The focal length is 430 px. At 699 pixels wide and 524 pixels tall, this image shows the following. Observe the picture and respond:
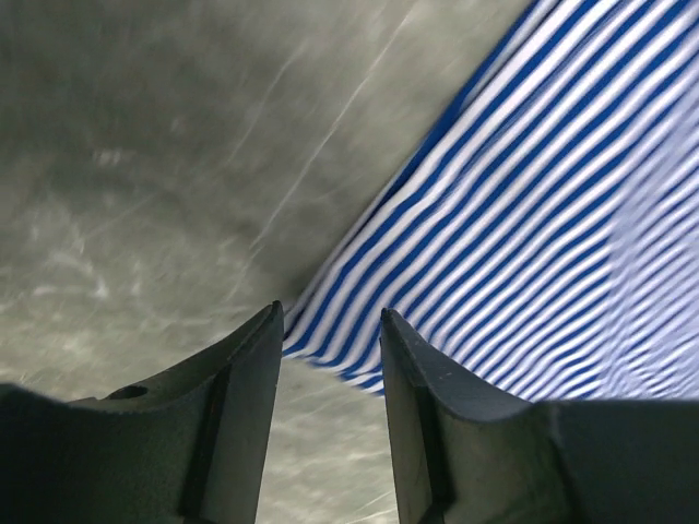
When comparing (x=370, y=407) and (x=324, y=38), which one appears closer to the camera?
(x=324, y=38)

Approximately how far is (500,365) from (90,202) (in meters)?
0.200

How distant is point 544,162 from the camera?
0.540 feet

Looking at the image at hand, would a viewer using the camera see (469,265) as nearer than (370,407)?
Yes

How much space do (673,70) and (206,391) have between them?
189mm

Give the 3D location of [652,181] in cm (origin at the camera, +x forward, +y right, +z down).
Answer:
(18.0, 13.0, -3.5)

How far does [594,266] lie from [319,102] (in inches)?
5.91

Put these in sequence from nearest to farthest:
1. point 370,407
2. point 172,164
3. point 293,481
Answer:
point 172,164 < point 370,407 < point 293,481

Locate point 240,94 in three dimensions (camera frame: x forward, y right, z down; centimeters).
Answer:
(13.0, -3.3, -5.2)

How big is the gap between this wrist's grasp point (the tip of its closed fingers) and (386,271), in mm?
38

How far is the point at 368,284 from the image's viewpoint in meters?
0.179

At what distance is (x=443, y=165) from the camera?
0.513ft

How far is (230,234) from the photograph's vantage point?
15.4 cm

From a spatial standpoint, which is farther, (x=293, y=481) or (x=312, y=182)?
(x=293, y=481)

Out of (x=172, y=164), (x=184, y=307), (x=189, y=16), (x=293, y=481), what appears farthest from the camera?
(x=293, y=481)

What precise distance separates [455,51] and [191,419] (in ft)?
0.427

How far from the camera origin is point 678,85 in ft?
0.520

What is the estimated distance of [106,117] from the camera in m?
0.126

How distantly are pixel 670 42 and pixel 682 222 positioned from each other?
0.282ft

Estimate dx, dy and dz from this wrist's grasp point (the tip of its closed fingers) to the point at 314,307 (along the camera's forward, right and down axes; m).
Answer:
(0.030, -0.008, 0.000)

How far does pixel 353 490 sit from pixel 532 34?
0.833 ft

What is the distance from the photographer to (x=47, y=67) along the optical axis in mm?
117

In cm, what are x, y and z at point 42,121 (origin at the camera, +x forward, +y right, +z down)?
(12.3, -8.9, -4.2)

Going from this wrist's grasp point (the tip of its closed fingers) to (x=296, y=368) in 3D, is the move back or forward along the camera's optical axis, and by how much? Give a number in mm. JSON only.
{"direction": "forward", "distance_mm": 47}

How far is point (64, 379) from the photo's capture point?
0.571 ft

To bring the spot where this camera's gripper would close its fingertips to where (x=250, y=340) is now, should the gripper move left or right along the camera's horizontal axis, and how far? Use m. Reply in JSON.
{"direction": "left", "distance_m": 0.019}

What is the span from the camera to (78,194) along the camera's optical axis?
136 millimetres
